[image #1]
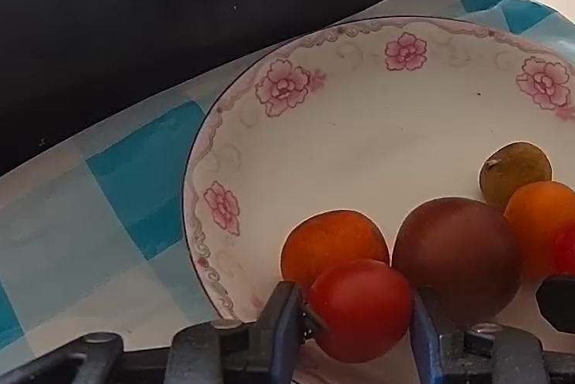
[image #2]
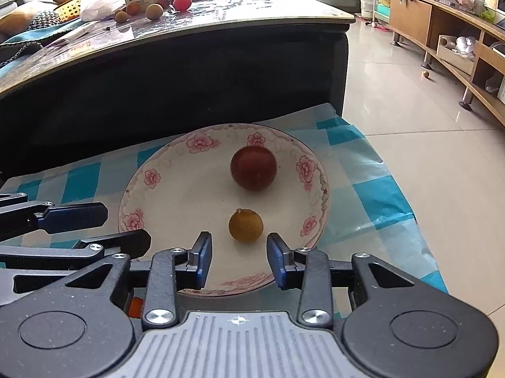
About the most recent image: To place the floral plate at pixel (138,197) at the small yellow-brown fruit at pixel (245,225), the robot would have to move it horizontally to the right in the image.
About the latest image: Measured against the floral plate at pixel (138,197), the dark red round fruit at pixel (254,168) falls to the right in the image.
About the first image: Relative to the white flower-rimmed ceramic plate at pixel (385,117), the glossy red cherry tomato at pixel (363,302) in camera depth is closer.
